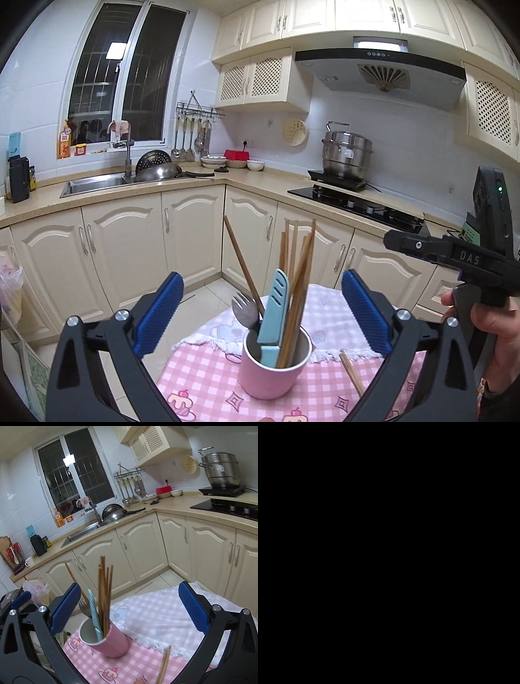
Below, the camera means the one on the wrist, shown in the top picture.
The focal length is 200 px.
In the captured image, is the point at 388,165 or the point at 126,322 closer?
the point at 126,322

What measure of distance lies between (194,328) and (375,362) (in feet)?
3.45

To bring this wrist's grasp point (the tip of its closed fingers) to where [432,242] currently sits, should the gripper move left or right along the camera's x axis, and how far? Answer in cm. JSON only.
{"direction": "right", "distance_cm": 14.2}

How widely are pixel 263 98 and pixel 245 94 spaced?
0.680ft

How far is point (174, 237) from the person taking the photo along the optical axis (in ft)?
3.48

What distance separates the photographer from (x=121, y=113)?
3.425 ft

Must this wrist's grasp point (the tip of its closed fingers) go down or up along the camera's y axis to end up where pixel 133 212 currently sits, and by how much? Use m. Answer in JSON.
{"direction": "up", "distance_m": 0.056}

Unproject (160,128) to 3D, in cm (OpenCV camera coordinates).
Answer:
(-83.1, -72.3, 135.7)

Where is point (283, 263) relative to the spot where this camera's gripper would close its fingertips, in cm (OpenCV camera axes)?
(2.7, 2.4, 11.5)

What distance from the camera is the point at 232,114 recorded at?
67.73 inches

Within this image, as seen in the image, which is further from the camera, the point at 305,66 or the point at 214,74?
the point at 214,74

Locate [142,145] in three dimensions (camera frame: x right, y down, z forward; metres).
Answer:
(-0.916, -0.552, 1.264)

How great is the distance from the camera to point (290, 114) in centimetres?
144.9

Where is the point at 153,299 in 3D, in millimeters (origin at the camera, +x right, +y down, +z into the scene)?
(-52, 40, 81)

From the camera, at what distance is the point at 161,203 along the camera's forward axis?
935mm

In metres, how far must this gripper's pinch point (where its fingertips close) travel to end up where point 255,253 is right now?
1.07

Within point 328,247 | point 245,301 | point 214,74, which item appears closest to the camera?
point 245,301

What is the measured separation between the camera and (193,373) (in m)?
0.22

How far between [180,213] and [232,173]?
1.741 feet

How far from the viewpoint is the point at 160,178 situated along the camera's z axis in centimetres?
100.4

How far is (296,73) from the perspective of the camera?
1091 mm

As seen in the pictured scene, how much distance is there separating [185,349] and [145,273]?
887 millimetres

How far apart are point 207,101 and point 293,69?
80.7 centimetres

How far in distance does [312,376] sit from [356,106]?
1.47 metres

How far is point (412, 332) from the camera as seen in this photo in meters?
0.05

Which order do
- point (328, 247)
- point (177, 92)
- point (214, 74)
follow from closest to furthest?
point (328, 247) → point (177, 92) → point (214, 74)
